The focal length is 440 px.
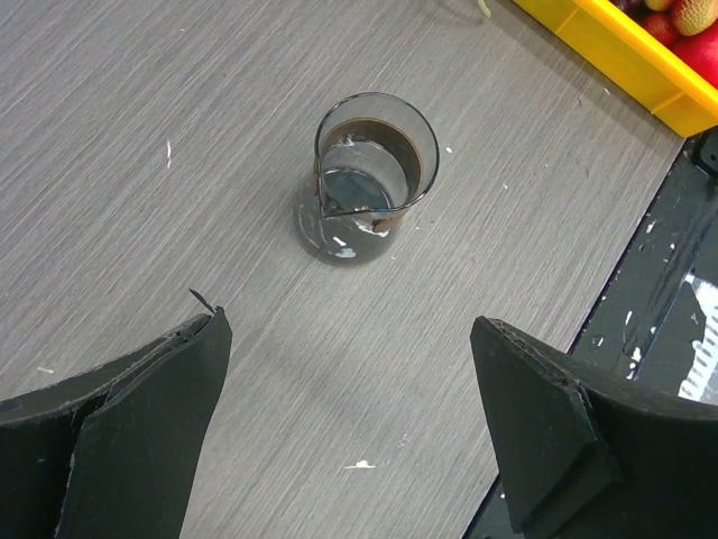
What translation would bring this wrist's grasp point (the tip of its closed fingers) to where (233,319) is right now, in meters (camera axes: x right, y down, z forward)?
(-0.095, 0.019, 0.193)

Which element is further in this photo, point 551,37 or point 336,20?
point 551,37

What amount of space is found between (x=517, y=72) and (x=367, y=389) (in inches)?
12.94

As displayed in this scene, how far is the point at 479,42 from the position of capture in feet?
1.379

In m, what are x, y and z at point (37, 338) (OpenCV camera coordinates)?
(-0.235, 0.049, 0.318)

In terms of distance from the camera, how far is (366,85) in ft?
1.289

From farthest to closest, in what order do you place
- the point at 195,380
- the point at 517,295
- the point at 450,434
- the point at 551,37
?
the point at 551,37
the point at 517,295
the point at 450,434
the point at 195,380

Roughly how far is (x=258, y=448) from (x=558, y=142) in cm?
37.9

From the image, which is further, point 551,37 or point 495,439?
point 551,37

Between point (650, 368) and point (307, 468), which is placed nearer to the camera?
point (307, 468)

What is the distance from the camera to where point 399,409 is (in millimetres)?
353

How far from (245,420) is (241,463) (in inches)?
1.21

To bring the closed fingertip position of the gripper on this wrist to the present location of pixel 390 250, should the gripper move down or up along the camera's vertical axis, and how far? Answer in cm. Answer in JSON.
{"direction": "up", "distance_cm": 3.6}

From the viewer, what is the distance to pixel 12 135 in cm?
33.7

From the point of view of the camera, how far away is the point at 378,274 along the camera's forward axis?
1.205 feet

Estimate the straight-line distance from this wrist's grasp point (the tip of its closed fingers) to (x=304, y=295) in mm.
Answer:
209

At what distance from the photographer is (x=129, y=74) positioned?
1.179ft

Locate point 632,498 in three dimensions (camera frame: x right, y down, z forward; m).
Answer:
(0.042, 0.035, 0.068)

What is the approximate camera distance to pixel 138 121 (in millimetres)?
354

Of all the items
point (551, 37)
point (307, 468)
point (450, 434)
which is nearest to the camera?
point (307, 468)

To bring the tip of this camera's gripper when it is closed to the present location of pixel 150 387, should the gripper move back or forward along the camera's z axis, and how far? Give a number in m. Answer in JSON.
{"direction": "back", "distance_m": 0.054}

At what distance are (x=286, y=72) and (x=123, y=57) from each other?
0.437ft

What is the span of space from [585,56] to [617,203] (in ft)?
0.490

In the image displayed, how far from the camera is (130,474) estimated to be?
0.087m

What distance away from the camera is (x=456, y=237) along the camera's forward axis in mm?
384

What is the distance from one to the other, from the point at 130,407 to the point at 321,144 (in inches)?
7.67

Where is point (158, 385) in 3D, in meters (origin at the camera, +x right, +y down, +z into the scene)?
(-0.046, 0.026, 0.100)
